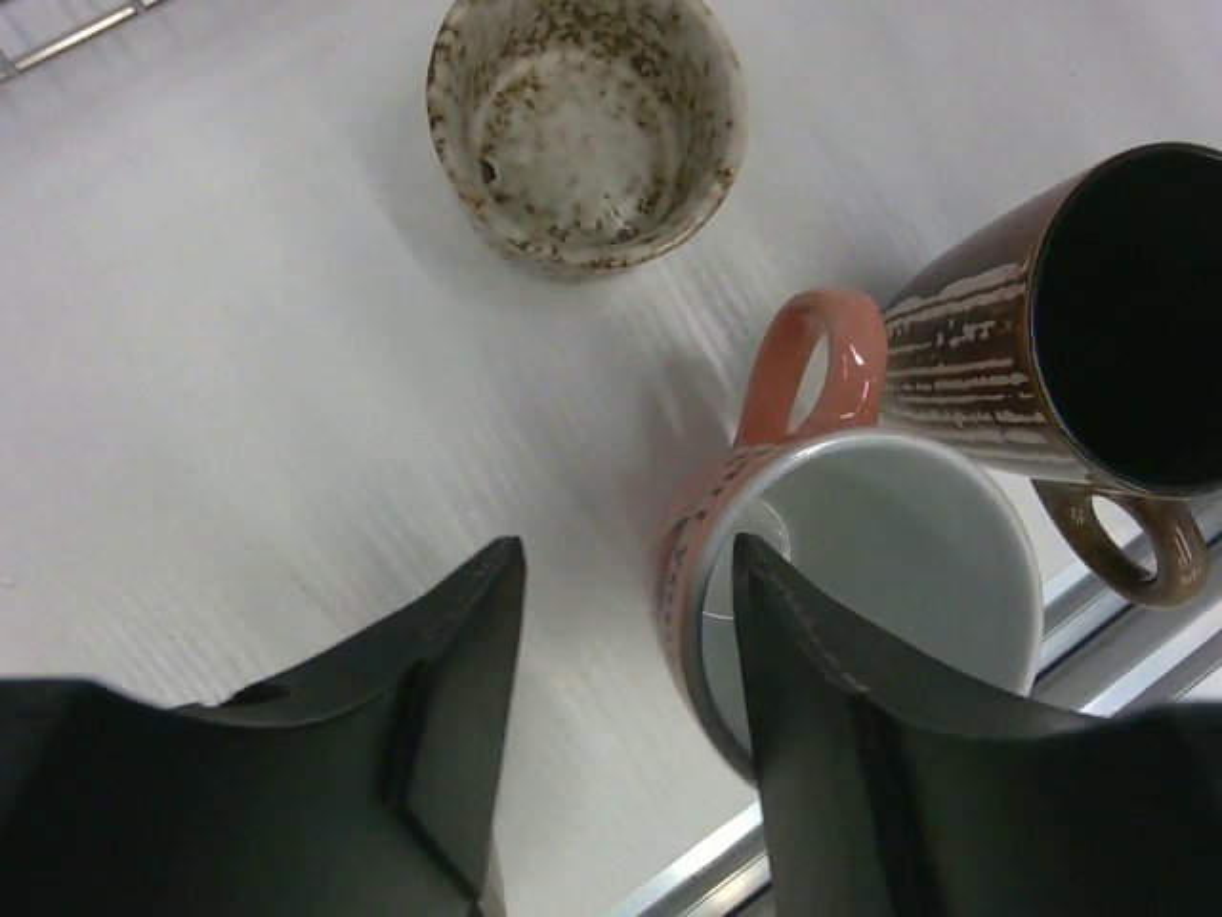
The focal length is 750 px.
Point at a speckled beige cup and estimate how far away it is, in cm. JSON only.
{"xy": [587, 125], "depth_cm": 19.8}
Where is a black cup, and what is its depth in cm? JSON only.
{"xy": [1127, 316], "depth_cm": 17.5}
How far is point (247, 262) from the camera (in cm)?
18.9
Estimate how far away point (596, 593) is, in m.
0.209
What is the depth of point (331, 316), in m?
0.193
